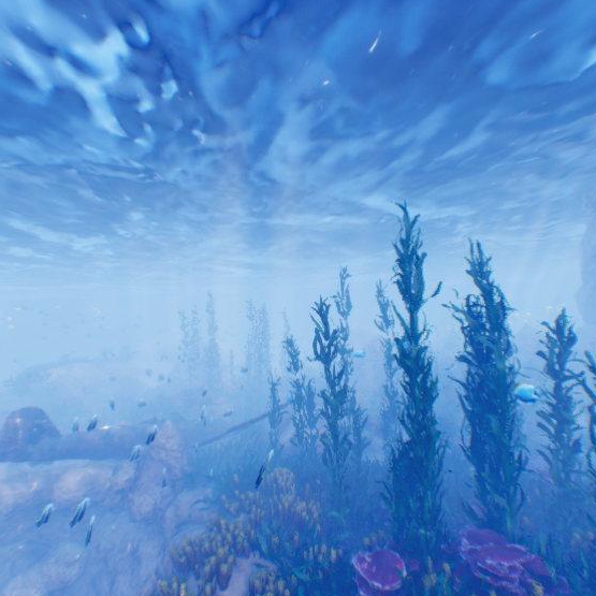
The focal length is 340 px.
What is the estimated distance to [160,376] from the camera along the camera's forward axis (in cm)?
2326

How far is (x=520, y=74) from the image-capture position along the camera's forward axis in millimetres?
9113

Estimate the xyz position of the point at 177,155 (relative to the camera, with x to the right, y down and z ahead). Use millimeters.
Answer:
(-4456, -5322, 12983)

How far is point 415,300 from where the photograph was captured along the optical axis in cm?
747

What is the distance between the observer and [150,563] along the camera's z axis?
12136 mm

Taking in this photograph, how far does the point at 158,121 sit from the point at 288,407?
49.4 ft

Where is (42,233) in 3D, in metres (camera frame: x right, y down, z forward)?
(-16.55, -4.19, 22.87)

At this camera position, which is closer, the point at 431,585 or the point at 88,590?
the point at 431,585

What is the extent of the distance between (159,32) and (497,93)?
30.0 feet

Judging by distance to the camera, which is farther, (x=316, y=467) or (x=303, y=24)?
(x=316, y=467)

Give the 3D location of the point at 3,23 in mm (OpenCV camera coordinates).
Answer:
(-5986, -5608, 7240)

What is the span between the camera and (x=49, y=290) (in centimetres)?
5563

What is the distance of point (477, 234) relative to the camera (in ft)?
92.0

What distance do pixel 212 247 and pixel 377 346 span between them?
53.6 feet

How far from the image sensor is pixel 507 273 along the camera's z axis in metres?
58.8

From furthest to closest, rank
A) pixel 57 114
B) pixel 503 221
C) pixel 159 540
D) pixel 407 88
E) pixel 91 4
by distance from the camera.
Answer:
pixel 503 221 → pixel 159 540 → pixel 57 114 → pixel 407 88 → pixel 91 4

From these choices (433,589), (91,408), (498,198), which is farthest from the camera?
(91,408)

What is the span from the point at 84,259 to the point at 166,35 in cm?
2940

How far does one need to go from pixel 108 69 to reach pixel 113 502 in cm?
1441

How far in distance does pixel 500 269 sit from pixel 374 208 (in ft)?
137

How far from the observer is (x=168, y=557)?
9.79 metres

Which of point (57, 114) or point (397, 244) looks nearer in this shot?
point (57, 114)

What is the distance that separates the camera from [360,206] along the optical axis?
1973 cm
